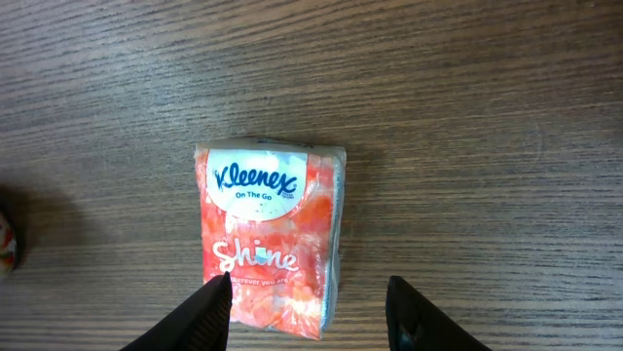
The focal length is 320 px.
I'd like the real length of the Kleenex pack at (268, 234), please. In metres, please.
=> Best guess, 0.075 metres.
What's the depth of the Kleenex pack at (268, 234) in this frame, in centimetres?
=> Approximately 11.5 centimetres.
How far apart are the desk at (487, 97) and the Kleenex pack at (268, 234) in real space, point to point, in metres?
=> Approximately 0.094 metres.
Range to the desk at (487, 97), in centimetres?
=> Around 11.4 centimetres.
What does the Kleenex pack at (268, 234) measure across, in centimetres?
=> Approximately 5.2 centimetres.
